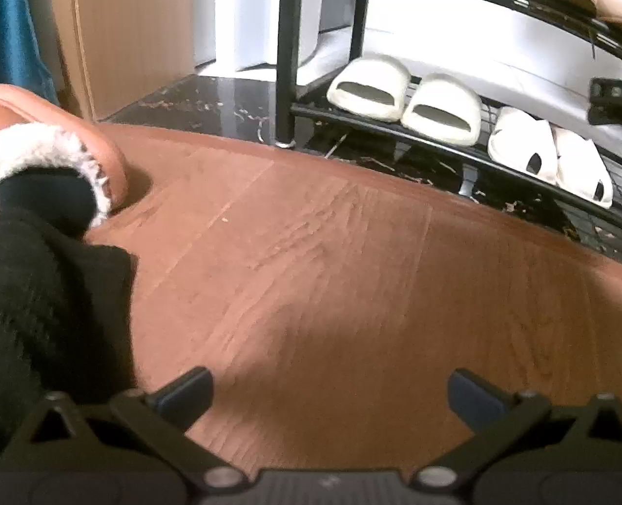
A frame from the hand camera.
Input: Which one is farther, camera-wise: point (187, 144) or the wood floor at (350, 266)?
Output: point (187, 144)
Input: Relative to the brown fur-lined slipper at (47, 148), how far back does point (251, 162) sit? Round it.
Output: 17cm
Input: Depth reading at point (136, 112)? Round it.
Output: 58cm
